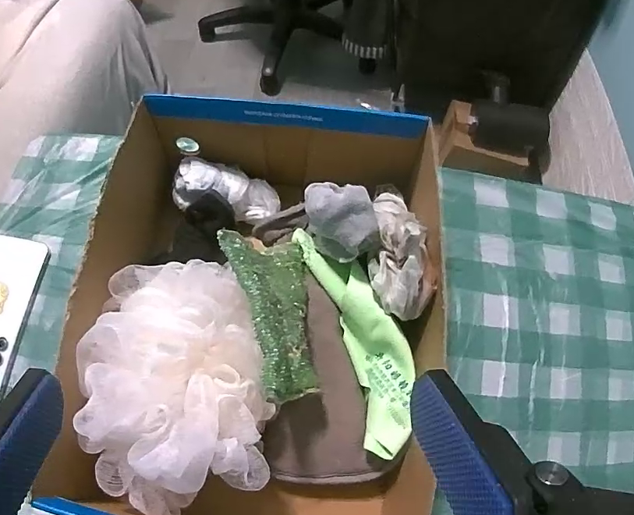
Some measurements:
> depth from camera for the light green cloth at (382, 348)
343 millimeters.
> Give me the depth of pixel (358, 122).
370 millimeters.
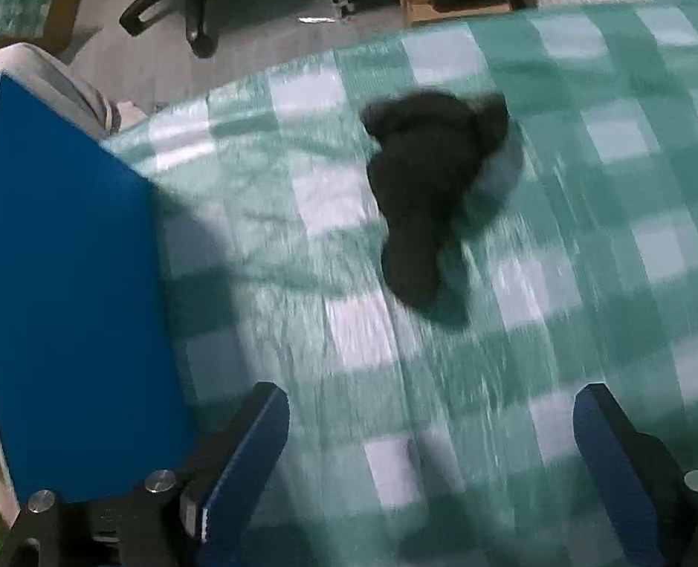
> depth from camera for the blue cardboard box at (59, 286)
142 millimeters.
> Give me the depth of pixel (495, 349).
188 millimeters.
